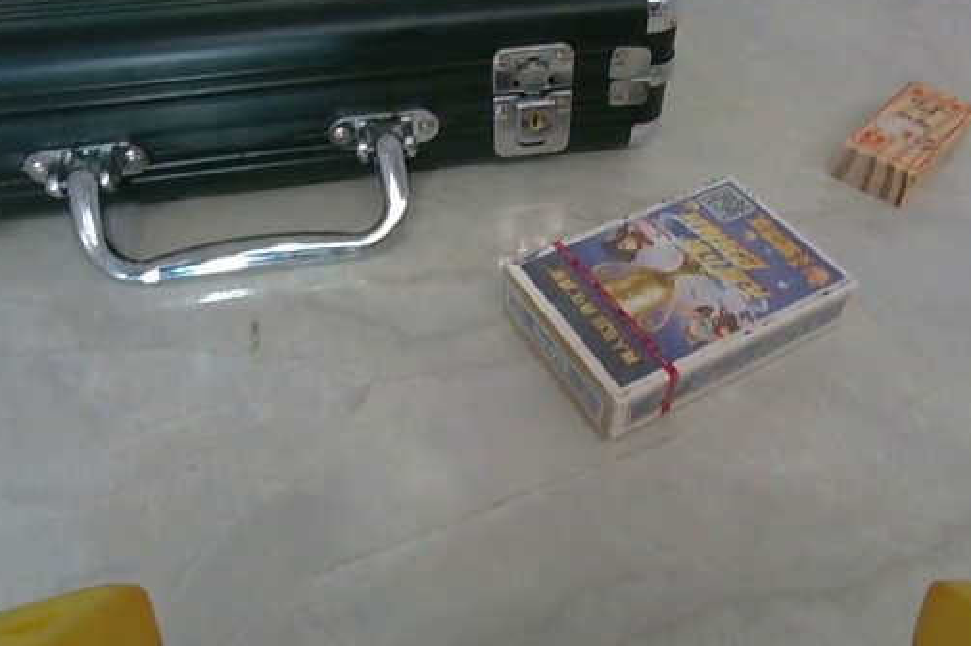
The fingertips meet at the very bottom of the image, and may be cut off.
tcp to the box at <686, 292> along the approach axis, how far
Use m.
0.134
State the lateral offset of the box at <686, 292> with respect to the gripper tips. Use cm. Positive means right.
4.5
